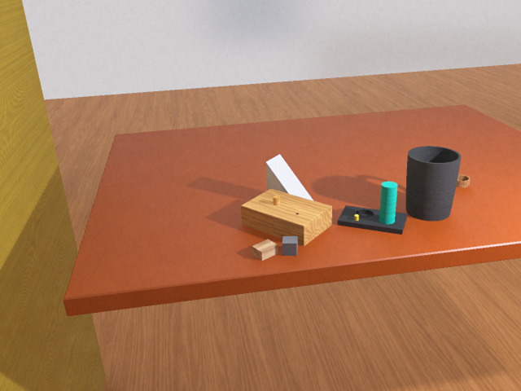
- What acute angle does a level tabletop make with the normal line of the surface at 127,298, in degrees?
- about 0 degrees
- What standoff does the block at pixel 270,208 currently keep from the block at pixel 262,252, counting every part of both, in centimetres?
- about 3 centimetres
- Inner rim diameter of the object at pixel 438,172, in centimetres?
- about 7 centimetres
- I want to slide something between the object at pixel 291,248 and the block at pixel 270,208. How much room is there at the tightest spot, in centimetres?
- about 1 centimetre
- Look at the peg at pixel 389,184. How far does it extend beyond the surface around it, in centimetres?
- about 6 centimetres
